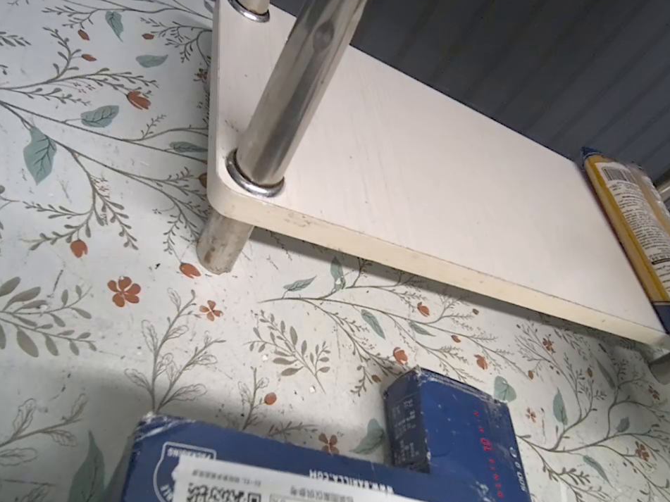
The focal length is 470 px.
| farther-by pixel (473,343) vs pixel (292,134) (inches) | 5.6 |
| est. distance pixel (292,134) to pixel (56,427) (inches) | 6.0 |
| measured distance pixel (385,477) to pixel (473,343) (inches) | 8.6 |
